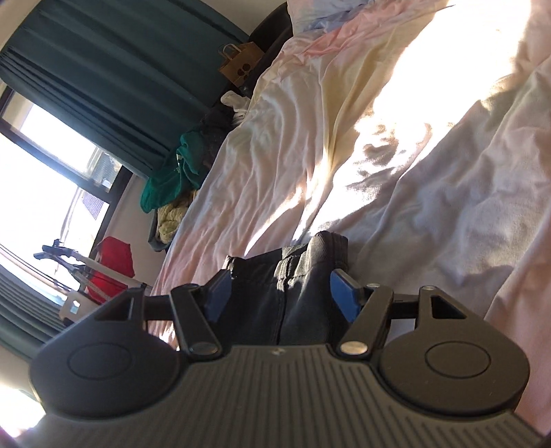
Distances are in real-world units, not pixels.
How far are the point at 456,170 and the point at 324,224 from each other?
14.4 centimetres

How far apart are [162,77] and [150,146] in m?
0.461

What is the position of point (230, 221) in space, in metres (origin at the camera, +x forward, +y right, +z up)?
(0.444, -0.086, -0.013)

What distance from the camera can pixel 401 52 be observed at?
11.12 inches

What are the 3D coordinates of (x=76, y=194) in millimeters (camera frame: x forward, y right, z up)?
(1429, -1472, 143)

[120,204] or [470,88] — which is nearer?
[470,88]

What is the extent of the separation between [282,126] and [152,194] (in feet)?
3.775

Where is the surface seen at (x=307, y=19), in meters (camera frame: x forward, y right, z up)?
(0.669, 0.092, 0.645)

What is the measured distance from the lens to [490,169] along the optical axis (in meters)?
0.145

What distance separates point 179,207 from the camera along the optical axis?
1347 mm

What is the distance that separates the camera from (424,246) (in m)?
0.169

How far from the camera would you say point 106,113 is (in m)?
1.229

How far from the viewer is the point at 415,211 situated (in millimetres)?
191

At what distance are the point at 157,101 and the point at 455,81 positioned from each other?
64.34 inches

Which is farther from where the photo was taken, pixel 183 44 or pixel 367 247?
pixel 183 44

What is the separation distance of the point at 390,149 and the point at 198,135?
3.681 ft

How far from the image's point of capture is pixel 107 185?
4.964 feet

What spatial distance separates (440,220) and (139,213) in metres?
1.711

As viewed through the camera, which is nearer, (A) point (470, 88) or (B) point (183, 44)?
(A) point (470, 88)

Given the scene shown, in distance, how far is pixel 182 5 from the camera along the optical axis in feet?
4.256

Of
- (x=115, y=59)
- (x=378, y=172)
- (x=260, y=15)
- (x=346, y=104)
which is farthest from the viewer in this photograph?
(x=260, y=15)

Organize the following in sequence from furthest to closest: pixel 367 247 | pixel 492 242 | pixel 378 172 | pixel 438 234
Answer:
pixel 378 172 > pixel 367 247 > pixel 438 234 > pixel 492 242

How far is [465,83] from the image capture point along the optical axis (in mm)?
188
